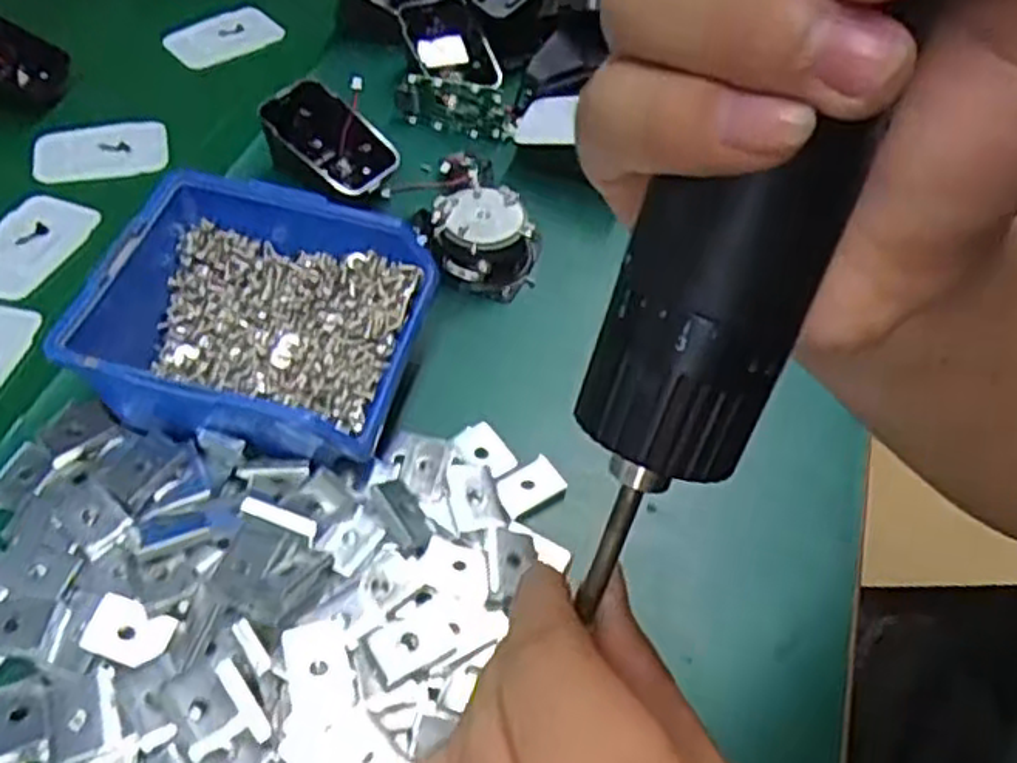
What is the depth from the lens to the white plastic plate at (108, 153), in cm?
51.0
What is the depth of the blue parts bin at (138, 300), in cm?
38.1
